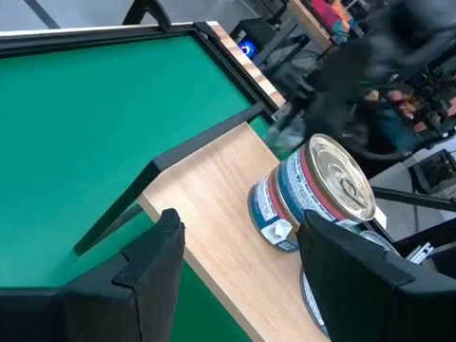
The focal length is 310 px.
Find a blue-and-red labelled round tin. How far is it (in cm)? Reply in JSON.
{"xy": [317, 181], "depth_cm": 24.4}
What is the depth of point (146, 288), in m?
0.064
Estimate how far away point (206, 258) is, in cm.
24.6
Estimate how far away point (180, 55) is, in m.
0.691
